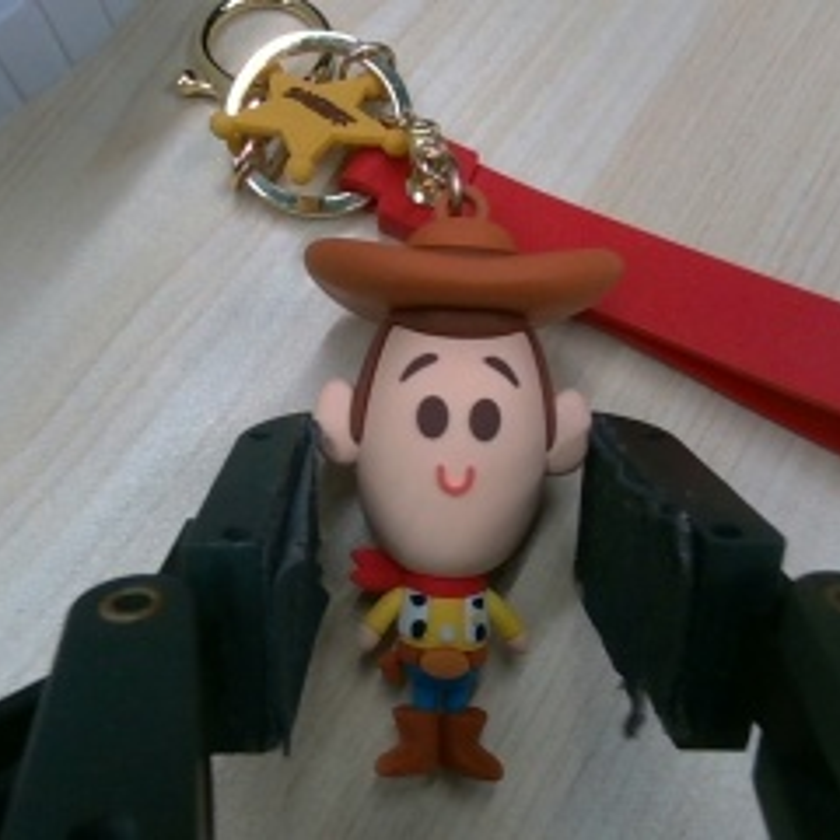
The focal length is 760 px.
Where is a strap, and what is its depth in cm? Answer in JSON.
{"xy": [789, 358], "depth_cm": 10.7}
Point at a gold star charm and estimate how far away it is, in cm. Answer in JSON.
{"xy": [306, 117], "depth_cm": 11.5}
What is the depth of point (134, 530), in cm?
10.9
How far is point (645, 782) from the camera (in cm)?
10.4
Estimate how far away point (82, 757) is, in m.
0.050
